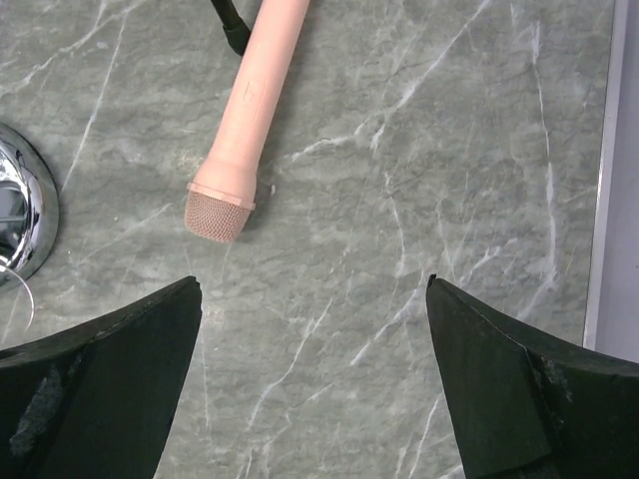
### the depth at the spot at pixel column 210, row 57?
30.6 cm

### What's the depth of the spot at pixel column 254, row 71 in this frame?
27.4 cm

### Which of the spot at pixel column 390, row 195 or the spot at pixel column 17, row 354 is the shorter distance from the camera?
The spot at pixel column 17, row 354

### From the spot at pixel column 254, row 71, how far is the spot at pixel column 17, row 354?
24.2 cm

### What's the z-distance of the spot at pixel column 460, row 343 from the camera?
11.1 cm

